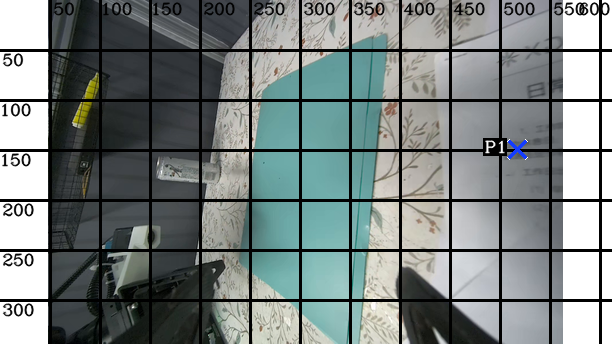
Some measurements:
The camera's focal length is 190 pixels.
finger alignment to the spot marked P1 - 133 mm to the right / 43 mm up
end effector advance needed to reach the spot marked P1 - 48 mm
